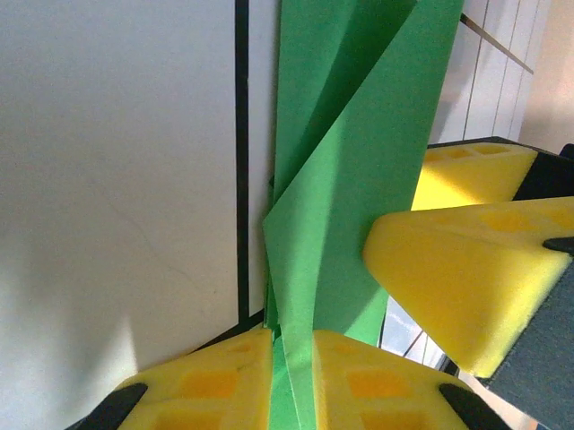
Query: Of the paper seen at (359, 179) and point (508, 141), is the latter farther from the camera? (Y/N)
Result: Y.
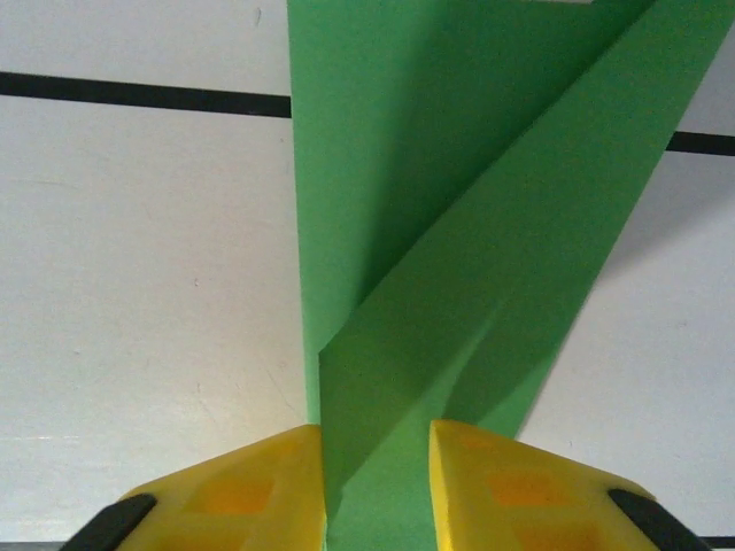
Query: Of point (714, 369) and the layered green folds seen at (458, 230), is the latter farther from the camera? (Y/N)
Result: N.
